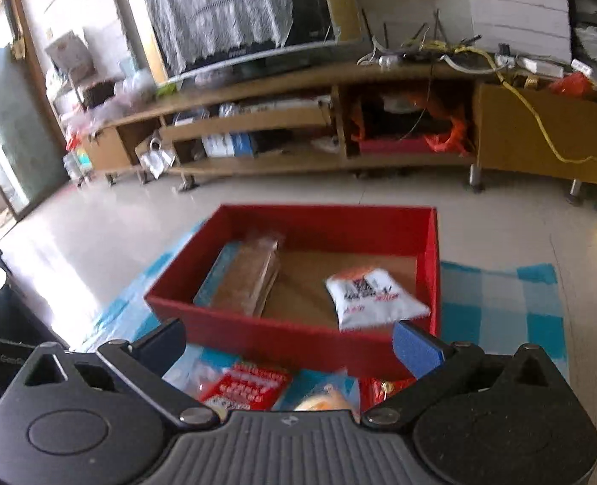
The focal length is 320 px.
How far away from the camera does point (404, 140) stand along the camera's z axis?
2.791 ft

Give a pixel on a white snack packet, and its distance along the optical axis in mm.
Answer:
(372, 297), 271 mm

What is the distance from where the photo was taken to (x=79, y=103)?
4.789ft

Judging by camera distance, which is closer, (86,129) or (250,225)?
(250,225)

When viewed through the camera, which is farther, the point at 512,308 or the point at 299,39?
the point at 299,39

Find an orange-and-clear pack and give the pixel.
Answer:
(325, 397)

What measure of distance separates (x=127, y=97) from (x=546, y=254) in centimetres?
172.0

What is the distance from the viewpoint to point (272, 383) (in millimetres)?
260

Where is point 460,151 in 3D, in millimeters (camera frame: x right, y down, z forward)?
(471, -264, 809)

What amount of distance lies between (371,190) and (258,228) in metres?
0.661

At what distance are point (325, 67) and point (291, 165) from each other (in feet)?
1.134

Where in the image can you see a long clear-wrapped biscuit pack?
[244, 278]

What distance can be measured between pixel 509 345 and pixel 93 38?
222.4cm

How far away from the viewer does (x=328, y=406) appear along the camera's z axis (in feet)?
0.705

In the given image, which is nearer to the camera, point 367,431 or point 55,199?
point 367,431

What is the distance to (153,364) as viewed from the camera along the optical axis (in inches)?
3.80

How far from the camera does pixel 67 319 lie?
843 millimetres

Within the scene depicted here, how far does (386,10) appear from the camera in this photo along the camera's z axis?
0.894 m

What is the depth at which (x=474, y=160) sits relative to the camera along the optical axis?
79.8cm

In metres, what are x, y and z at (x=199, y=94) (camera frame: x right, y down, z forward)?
(-0.375, -0.567, 1.081)
